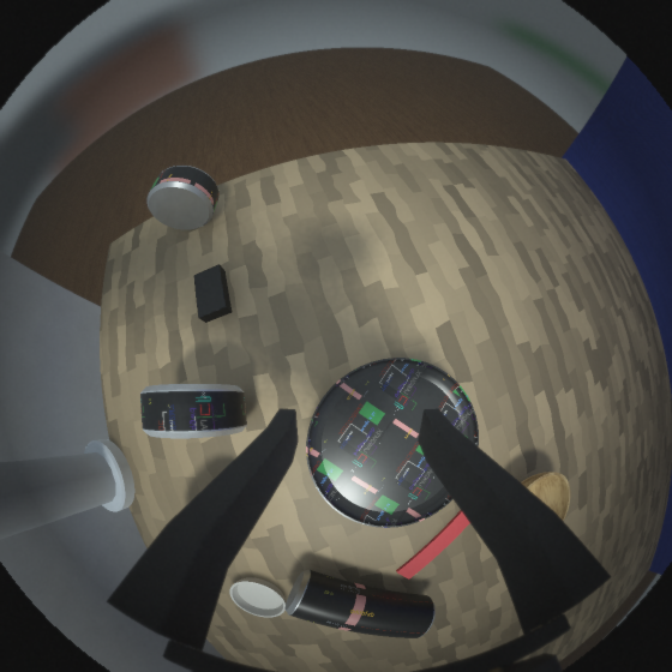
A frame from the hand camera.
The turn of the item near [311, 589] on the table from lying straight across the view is 24°.
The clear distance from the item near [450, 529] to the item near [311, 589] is 0.016 m.
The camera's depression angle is 76°.
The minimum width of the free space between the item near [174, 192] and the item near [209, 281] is 0.070 m.
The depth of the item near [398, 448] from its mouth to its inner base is 0.010 m.
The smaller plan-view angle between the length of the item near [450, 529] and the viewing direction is 48°.
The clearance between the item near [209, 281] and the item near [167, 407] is 0.069 m.
